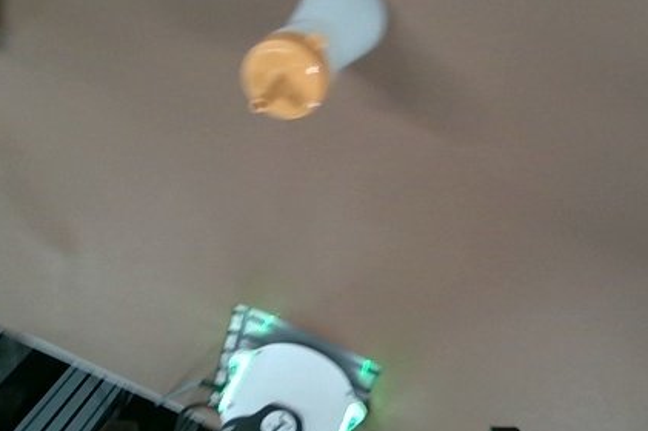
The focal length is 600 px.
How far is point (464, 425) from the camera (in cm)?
74.3
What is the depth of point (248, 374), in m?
0.714
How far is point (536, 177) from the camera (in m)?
0.538
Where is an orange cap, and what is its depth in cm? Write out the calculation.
Location: (283, 73)
Edge pixels: (284, 31), (284, 119)
Apparent size = 119 - 31 = 88 px
Physical size ~ 5.5 cm
Depth = focal length * physical size / apparent size = 600 * 5.5 / 88 = 37.5 cm
